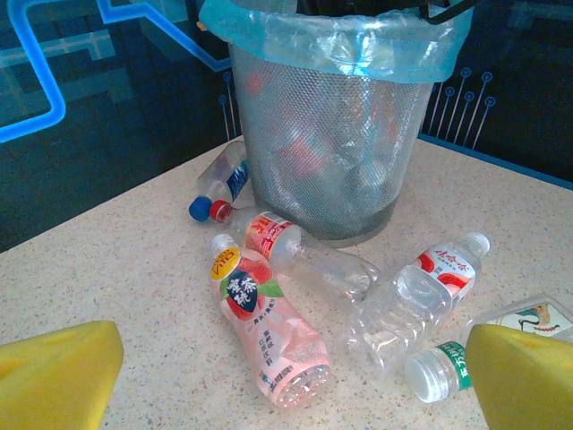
spatial distance the spot at (435,374) to the pink bottle seen at (269,332) = 146 mm
the spot at (435,374) distance from viewpoint = 293 mm
the pink bottle seen at (269,332) z distance from camera = 311 mm
the spot at (45,192) distance from lens = 493 mm
